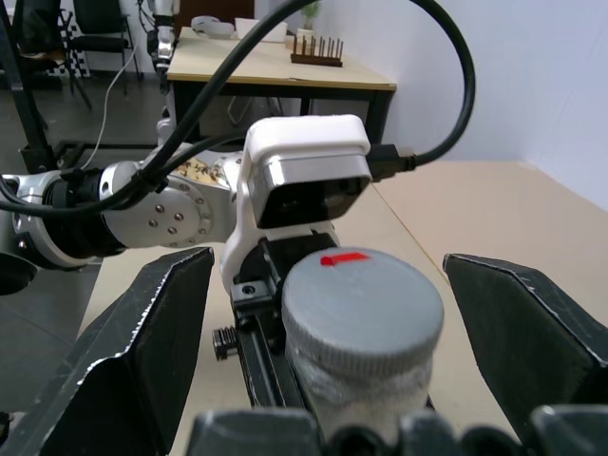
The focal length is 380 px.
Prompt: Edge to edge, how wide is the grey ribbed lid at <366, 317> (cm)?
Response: It measures about 4.2 cm.

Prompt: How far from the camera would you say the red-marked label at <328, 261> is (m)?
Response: It's about 0.118 m away.

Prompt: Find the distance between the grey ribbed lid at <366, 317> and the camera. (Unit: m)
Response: Approximately 0.094 m.

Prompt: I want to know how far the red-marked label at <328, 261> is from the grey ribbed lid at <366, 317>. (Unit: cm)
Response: 2.7 cm

